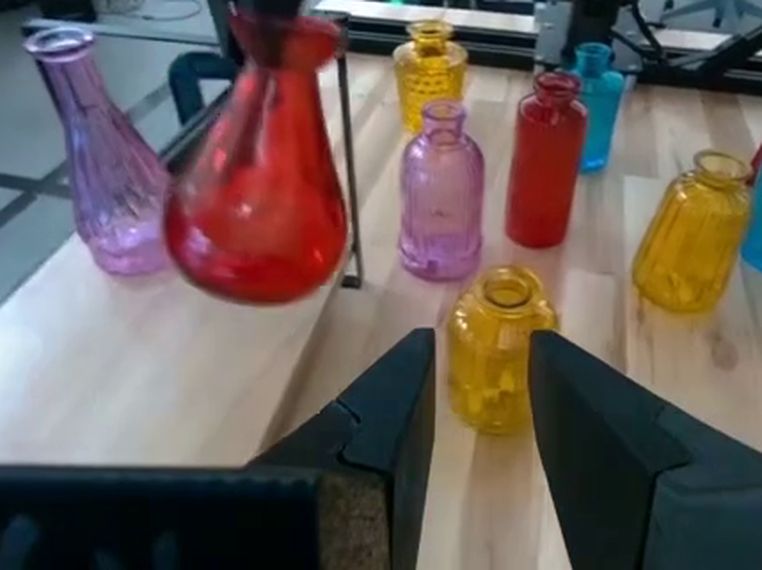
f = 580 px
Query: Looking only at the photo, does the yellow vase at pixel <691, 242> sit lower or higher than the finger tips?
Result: higher
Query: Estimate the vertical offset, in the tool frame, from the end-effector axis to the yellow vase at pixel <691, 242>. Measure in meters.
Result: down by 0.067
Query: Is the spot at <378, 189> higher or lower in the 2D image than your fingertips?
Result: higher
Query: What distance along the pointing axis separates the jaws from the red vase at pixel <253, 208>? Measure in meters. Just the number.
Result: 0.095
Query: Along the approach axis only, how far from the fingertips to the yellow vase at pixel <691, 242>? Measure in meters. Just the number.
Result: 0.265
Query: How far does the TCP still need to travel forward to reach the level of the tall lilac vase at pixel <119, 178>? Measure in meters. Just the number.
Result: 0.243
